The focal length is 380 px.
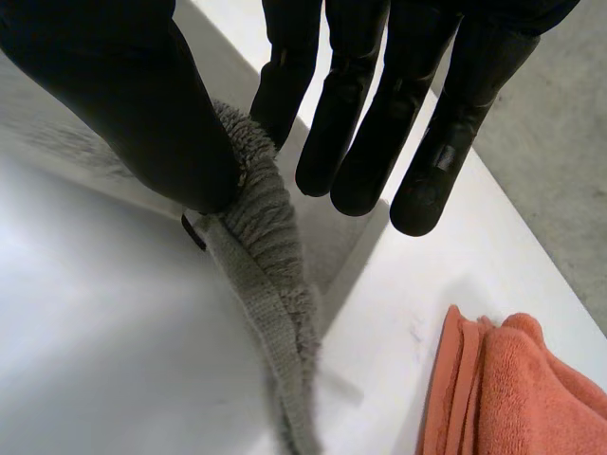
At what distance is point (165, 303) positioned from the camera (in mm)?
244

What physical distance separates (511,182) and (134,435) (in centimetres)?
63.3

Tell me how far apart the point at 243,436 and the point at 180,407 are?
0.145 ft

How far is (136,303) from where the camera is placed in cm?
23.5

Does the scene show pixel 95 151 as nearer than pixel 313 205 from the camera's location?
Yes

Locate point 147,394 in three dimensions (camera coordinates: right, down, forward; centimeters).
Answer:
(-8.9, 9.9, 21.6)

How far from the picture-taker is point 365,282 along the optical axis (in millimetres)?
350

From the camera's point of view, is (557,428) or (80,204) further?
(557,428)

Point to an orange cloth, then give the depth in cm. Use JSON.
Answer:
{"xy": [513, 388], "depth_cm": 30.3}

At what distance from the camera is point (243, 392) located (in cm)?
24.5

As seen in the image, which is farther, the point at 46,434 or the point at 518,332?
the point at 518,332

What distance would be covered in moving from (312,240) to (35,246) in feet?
0.677

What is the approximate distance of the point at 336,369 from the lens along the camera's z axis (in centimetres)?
29.0

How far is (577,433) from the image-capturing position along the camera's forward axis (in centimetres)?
32.5

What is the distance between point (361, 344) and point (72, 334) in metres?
0.212

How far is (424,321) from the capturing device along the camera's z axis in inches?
14.45

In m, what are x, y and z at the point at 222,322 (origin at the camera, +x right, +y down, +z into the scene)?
(-0.054, 0.068, 0.259)

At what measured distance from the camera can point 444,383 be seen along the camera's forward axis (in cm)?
32.9
